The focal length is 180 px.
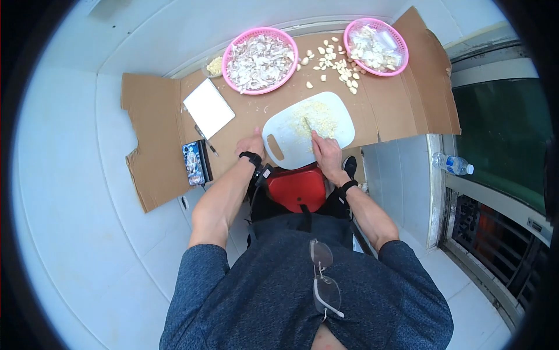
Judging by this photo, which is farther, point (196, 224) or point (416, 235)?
point (416, 235)

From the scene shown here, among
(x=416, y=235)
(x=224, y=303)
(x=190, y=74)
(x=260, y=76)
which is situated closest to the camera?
(x=224, y=303)

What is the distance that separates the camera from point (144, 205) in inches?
16.33

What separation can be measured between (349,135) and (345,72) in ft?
0.783

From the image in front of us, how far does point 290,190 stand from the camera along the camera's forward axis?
0.988m

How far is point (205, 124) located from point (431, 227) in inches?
42.81

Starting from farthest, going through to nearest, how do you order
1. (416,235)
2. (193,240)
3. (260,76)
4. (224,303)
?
(416,235) > (260,76) > (193,240) > (224,303)

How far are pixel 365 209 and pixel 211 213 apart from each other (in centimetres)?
38.3

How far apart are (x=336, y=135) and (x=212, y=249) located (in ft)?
1.733

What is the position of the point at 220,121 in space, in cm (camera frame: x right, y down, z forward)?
(-23.6, -21.7, 60.1)

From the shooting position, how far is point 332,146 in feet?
1.793

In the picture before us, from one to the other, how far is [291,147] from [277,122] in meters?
0.102

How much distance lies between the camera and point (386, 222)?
1.323 feet

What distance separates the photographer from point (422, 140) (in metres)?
0.568

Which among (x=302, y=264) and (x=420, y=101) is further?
(x=420, y=101)

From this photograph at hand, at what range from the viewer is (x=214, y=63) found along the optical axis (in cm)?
52.2

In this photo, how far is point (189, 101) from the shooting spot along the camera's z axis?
0.588 meters

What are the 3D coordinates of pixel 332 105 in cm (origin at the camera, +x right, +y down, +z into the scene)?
(16.3, -25.8, 56.7)

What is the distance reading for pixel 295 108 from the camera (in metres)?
0.579

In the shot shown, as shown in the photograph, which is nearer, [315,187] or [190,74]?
[190,74]

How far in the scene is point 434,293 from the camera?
6.39 inches

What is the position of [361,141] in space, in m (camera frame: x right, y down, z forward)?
(0.282, -0.145, 0.605)

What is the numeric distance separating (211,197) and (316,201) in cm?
73.7
